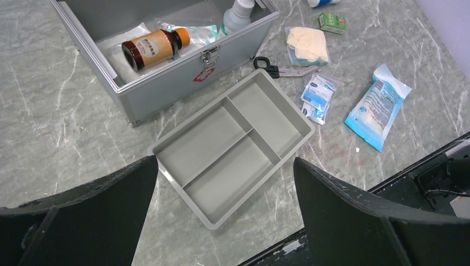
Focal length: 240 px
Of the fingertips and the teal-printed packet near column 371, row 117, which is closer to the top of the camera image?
The teal-printed packet near column 371, row 117 is closer to the top edge than the fingertips.
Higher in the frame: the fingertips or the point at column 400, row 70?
The point at column 400, row 70 is higher in the frame.
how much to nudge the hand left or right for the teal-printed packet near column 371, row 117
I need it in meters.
Looks like 0.275 meters to the right.
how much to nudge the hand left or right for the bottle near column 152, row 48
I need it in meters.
Looks like 0.114 meters to the left.
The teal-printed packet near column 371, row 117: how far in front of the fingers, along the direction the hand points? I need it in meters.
It's 0.245 meters.
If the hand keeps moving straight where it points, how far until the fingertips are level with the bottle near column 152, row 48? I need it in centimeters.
The bottle near column 152, row 48: 23.1 centimeters.
